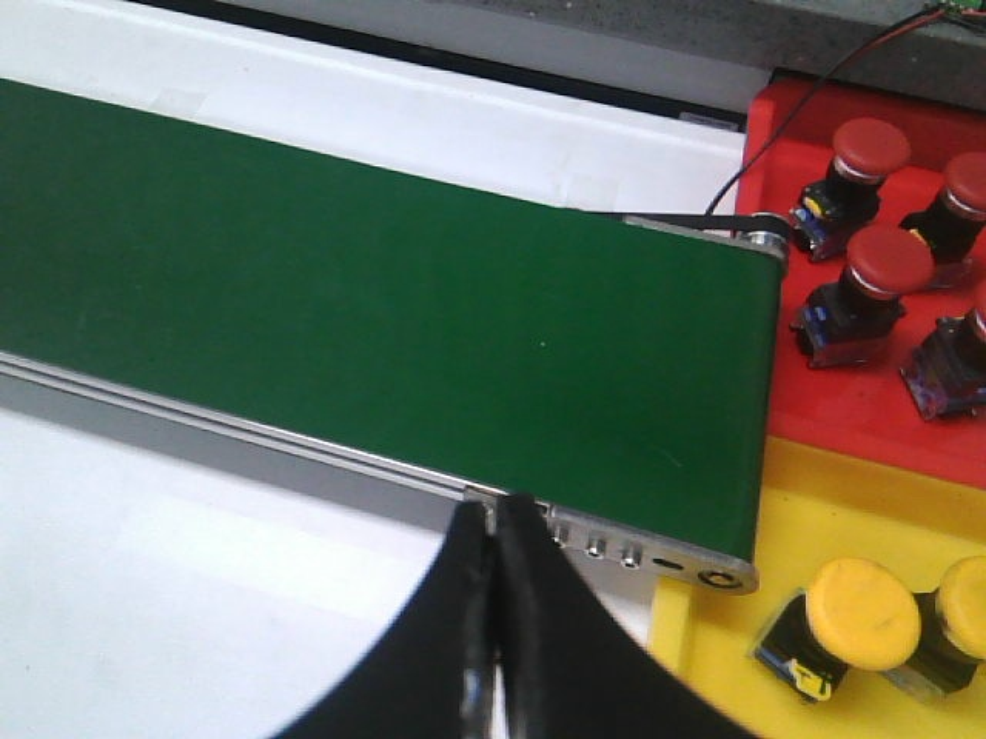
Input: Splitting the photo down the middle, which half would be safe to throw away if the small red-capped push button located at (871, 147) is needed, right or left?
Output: Left
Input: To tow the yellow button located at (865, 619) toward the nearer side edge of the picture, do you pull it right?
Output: Yes
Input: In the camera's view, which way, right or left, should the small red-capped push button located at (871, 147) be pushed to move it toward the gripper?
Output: Left
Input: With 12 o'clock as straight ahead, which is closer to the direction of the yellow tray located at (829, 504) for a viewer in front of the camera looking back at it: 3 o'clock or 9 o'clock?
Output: 9 o'clock
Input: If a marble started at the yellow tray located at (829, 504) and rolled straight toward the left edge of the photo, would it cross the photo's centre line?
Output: Yes
